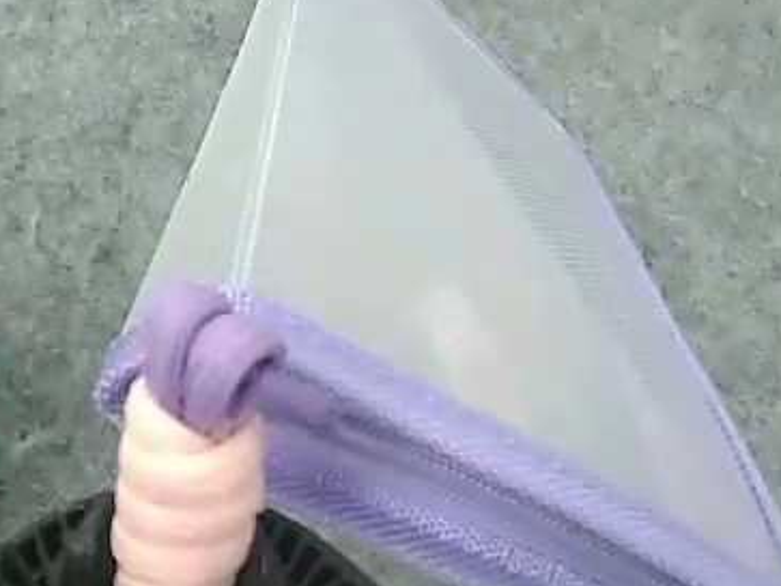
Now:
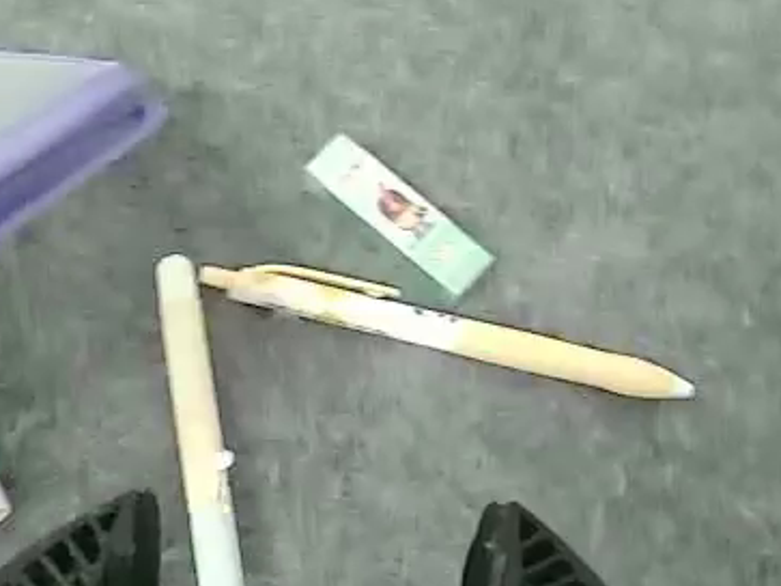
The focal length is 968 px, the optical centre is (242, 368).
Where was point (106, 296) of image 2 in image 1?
hidden
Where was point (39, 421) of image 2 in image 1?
[53, 443]
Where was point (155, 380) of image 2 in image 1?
hidden
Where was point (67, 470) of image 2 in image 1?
[63, 503]
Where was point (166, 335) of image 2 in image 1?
hidden
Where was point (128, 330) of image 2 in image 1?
hidden
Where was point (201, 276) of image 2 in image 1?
hidden
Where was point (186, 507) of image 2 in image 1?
out of view
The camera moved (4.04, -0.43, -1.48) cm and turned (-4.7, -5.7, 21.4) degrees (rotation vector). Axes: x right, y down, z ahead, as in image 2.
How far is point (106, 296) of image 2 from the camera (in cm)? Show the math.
In image 1: hidden, so can't triangulate
Depth by eye ≈ 29.3 cm
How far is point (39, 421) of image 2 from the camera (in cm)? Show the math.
In image 1: (53, 443)
Lens distortion: small
With the camera's turn undone = (53, 443) rotated by (4.7, 5.7, -21.4) degrees = (175, 410)
Shift in x = 175 - 39 = 136 px
Pixels from centre = 175 - 242 = -67 px
Depth = (focal length * move right - pixels from centre * move ahead) / shift = (968 * 4.04 - (-67) * (-1.48)) / 136 = (3910.72 - 99.16) / 136 = 3811.56 / 136 = 28.0 cm
